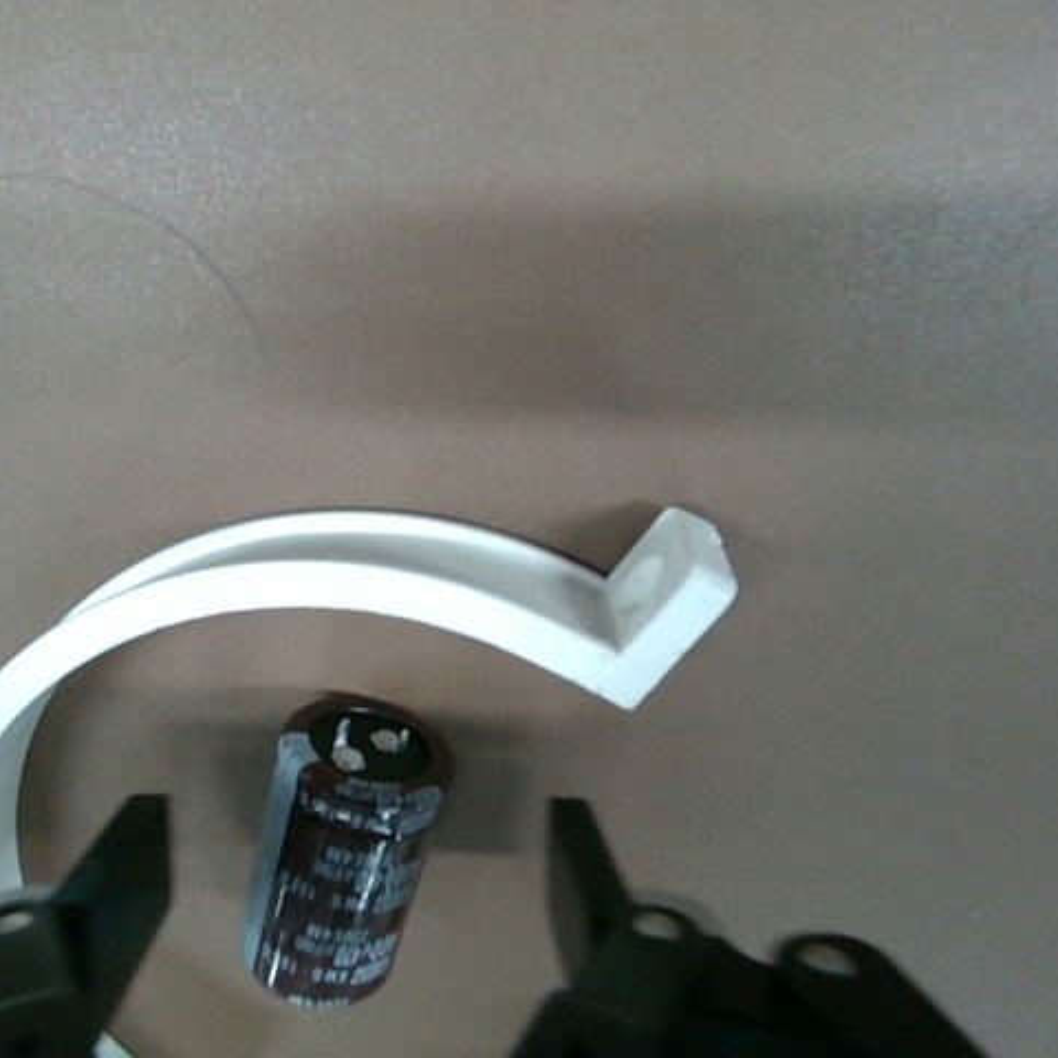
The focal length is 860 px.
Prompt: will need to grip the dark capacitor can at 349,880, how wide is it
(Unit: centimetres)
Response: 2.7 centimetres

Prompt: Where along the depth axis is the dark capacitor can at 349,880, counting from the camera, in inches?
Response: 5.4 inches

